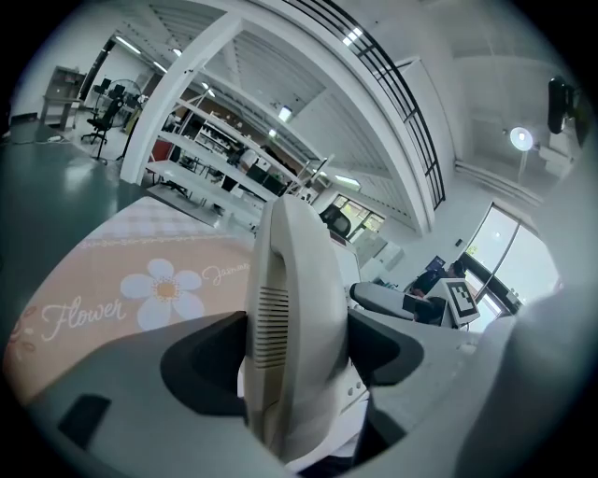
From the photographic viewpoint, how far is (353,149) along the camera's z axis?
269.9cm

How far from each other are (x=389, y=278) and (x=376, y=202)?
2.530 metres

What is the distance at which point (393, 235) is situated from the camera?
3296 millimetres

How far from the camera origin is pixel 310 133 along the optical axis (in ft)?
10.676

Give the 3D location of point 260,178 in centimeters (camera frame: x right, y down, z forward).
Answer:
(-63.8, -106.0, 227.8)

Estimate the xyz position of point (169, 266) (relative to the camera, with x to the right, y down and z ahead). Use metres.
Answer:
(-0.303, 0.063, 0.264)

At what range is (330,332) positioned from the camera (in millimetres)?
70

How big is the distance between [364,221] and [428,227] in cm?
191.9

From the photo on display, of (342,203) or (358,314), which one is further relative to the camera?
(342,203)

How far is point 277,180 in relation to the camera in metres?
2.377

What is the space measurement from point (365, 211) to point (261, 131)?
17.029 feet

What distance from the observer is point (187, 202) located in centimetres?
193.4

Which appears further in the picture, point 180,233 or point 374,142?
point 374,142

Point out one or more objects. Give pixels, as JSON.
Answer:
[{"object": "peach flower-print cloth", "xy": [140, 288]}]

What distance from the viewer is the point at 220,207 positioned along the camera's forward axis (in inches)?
99.97

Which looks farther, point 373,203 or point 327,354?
point 373,203

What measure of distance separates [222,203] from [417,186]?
3240 millimetres

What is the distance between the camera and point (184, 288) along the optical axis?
0.256 metres
